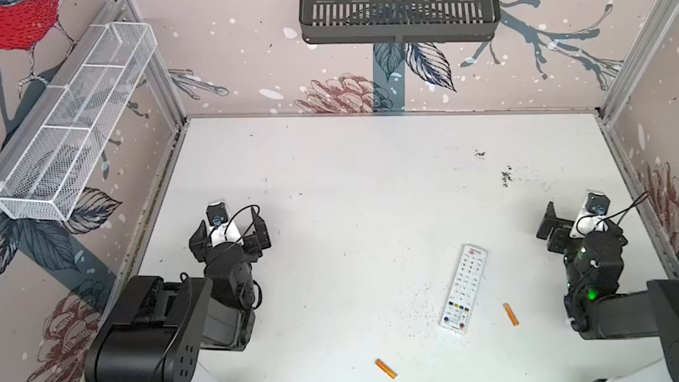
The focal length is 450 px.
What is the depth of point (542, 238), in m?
0.882
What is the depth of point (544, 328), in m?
0.878
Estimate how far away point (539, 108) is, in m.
1.290
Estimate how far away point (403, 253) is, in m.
0.972
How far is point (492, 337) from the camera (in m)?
0.866
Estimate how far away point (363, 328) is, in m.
0.874
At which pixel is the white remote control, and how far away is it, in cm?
(458, 312), 87.0 cm
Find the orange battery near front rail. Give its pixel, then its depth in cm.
(378, 362), 82.8 cm
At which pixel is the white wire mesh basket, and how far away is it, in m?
(51, 175), 0.728 m
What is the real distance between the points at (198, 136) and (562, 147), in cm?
97.4
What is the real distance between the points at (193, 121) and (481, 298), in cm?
88.6
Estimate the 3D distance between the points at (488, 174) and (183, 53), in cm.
83.1
